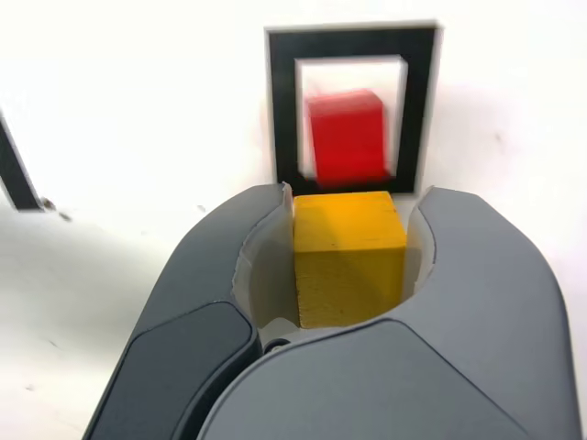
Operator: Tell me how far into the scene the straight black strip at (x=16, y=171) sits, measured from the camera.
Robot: 9 in from the camera.
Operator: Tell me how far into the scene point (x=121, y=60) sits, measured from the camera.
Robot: 8 in from the camera.
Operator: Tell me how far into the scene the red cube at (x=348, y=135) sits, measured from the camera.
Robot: 7 in from the camera.
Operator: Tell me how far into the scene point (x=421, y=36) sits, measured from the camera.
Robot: 8 in from the camera.
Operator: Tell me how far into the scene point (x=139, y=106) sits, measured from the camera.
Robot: 9 in from the camera.
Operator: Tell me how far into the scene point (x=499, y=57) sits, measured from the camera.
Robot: 8 in from the camera.
